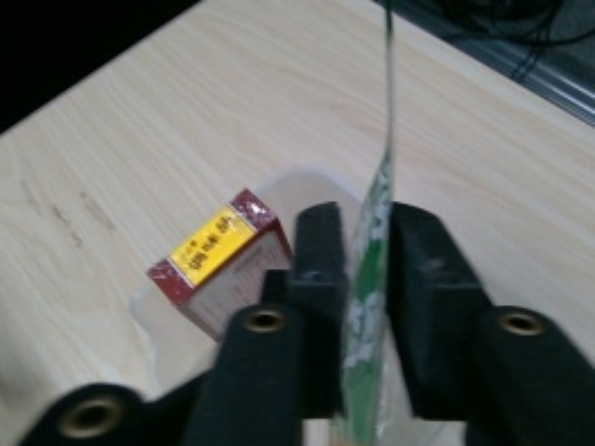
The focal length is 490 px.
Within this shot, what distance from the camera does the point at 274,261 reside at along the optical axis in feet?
0.804

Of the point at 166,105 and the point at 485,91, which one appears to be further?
the point at 166,105

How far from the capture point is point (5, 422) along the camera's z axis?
327 mm

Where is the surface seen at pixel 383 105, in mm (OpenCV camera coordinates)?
(70, -96, 397)

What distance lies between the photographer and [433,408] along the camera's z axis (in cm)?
7.6

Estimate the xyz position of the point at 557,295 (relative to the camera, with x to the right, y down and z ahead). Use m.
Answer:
(0.165, 0.046, 0.306)

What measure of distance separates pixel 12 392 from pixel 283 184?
233mm

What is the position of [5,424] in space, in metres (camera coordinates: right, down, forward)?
(-0.189, 0.130, 0.326)

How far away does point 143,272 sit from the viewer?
14.24 inches

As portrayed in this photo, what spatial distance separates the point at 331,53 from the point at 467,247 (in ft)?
0.708

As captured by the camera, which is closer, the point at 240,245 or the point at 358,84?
the point at 240,245

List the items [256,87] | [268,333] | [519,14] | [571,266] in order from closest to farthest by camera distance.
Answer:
1. [268,333]
2. [571,266]
3. [256,87]
4. [519,14]

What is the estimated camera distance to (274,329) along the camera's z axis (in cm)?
6.9

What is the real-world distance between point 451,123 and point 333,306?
336 millimetres

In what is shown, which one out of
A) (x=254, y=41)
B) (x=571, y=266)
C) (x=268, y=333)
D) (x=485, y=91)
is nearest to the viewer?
(x=268, y=333)

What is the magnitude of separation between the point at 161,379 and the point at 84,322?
0.075 metres

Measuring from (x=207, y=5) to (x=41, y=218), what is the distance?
26.3 cm

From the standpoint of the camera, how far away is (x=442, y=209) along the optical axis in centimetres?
34.6

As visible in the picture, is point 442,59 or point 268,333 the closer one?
point 268,333

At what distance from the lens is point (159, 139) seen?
0.420m

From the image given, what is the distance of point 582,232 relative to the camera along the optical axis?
0.323m

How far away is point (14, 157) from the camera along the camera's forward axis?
1.436 feet

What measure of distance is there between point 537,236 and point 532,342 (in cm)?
29.4
